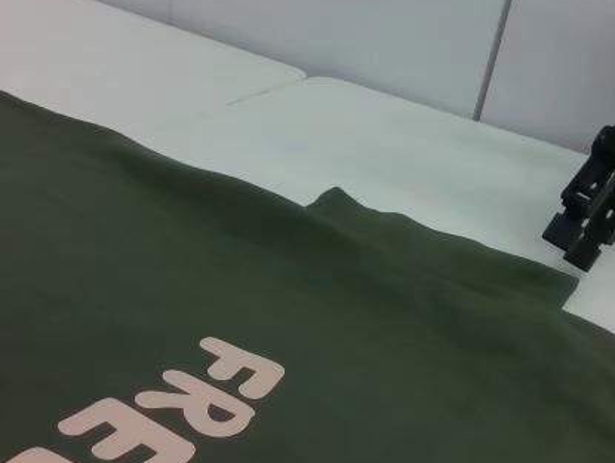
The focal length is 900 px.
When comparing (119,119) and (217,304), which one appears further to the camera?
(119,119)

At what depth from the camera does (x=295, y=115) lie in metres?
0.812

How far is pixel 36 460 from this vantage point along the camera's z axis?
0.359 meters

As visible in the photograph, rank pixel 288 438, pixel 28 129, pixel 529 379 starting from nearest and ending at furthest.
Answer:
pixel 288 438
pixel 529 379
pixel 28 129

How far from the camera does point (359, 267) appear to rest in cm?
55.0

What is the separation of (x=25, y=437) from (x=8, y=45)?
1.825 feet

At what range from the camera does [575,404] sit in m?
0.459

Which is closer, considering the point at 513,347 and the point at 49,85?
the point at 513,347

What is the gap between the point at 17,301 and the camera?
0.455 metres

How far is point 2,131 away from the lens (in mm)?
645

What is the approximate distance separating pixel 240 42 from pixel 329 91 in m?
0.156

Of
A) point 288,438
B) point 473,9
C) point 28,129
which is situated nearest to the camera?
point 288,438

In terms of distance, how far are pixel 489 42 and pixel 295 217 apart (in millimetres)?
387

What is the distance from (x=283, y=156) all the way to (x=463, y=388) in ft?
1.004

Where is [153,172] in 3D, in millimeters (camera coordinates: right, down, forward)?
(-106, -40, 619)

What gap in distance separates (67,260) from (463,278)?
23.8 centimetres

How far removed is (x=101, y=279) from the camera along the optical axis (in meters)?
0.490

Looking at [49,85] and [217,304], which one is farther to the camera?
[49,85]

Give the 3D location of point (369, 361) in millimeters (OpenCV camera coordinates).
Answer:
(32, 67, 465)

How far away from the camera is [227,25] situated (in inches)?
39.46

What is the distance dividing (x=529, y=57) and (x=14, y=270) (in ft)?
1.848

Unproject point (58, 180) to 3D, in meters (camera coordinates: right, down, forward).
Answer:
(-0.163, -0.034, 0.590)

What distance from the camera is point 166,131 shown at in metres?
0.717
